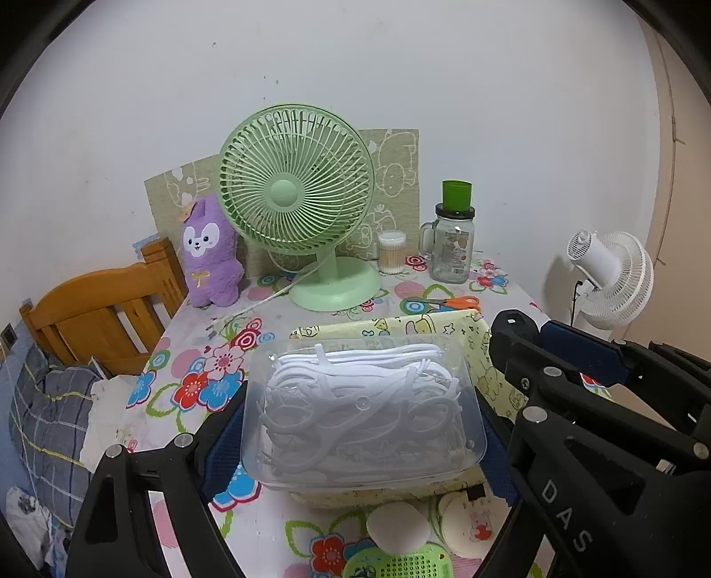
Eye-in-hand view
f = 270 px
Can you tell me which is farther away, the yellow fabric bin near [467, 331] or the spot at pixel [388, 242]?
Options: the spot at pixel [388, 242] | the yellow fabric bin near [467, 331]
the spot at pixel [388, 242]
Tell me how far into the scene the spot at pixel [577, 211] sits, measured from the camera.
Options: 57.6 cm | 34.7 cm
57.6 cm
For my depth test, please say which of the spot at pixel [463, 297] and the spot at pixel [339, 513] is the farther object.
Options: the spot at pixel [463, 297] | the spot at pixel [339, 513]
the spot at pixel [463, 297]
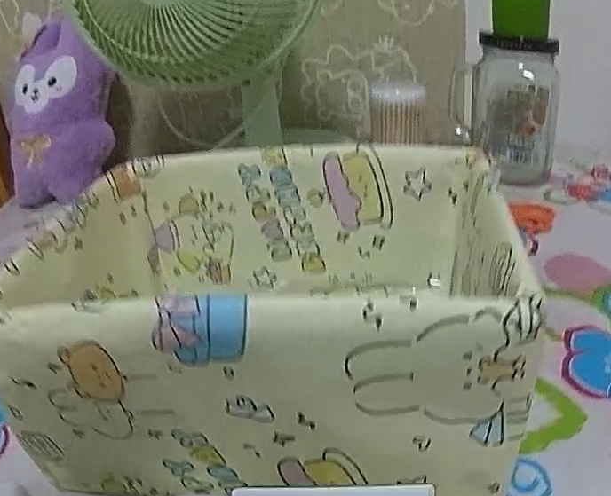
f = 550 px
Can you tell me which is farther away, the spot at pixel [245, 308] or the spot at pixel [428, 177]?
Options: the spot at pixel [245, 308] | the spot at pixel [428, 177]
the spot at pixel [428, 177]
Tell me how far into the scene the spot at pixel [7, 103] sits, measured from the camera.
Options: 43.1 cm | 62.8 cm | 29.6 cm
62.8 cm
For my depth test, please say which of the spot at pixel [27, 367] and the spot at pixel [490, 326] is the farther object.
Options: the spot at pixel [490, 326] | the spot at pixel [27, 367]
the spot at pixel [27, 367]
